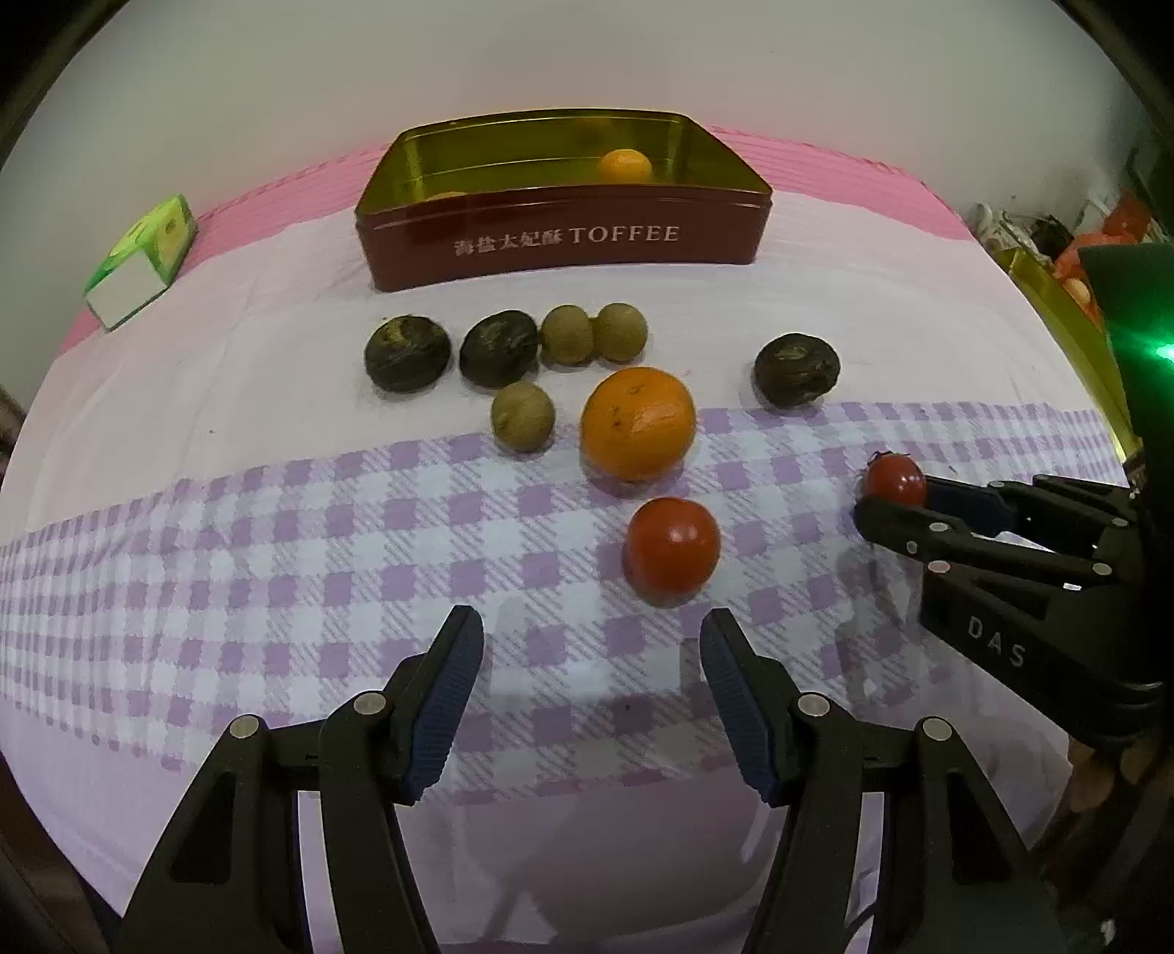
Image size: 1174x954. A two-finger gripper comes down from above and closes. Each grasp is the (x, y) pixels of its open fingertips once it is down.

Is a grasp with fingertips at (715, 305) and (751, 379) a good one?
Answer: No

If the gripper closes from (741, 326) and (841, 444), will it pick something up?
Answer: Yes

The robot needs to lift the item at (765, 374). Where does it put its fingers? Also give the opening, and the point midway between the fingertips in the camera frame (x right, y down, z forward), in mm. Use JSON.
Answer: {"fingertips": [[737, 348], [842, 415]], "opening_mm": 59, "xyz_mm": [94, -54, 195]}

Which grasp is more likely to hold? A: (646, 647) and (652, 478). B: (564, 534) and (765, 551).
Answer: B

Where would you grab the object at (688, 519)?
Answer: [[600, 516], [731, 597]]

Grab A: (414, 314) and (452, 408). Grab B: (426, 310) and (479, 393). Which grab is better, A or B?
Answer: A

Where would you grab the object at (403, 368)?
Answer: [[380, 429], [423, 310]]

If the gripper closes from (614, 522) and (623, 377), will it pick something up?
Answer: Yes

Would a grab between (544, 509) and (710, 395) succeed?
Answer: Yes

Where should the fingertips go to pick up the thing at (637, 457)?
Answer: [[555, 426], [713, 463]]

